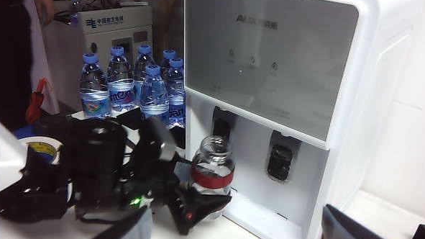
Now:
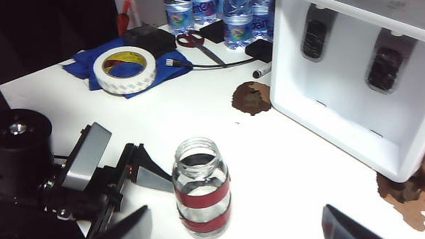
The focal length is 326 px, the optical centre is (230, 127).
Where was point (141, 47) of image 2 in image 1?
[52, 137]
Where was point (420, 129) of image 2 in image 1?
[314, 214]
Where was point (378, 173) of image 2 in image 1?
out of view
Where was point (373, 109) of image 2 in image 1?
[277, 195]
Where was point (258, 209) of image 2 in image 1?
out of view
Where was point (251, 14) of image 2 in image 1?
[168, 103]
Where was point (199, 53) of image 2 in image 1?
hidden
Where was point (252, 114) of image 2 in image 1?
hidden
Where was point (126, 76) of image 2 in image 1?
hidden
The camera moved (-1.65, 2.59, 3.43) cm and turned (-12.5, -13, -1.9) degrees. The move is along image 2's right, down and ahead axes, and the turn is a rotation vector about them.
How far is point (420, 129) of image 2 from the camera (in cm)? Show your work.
Same point in image 1: (314, 214)
Lens distortion: small
With the camera's turn undone = (314, 214) rotated by (12.5, 13, 1.9) degrees = (393, 149)
Shift in x = 393 − 420 = -27 px
Pixels from centre = 393 − 230 = 163 px
Depth = (focal length × move right − pixels from centre × move ahead) / shift = (326 × (-1.65) − 163 × 3.43) / (-27) = (-537.9 − 559.09) / (-27) = -1096.99 / (-27) = 40.6 cm
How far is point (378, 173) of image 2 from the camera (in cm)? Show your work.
Same point in image 1: out of view, so can't triangulate
Depth by eye ≈ 48.9 cm
